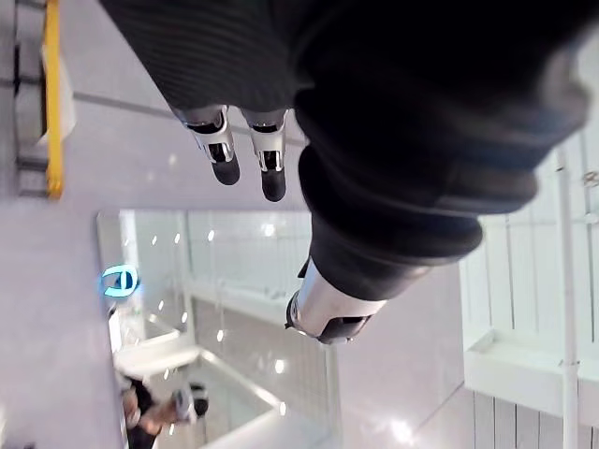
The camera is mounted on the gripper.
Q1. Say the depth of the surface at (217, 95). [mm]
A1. 94

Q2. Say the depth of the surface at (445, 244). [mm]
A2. 81

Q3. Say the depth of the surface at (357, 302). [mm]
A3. 146

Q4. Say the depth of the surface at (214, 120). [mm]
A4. 133

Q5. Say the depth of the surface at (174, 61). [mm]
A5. 77

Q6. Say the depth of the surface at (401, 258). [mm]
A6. 76

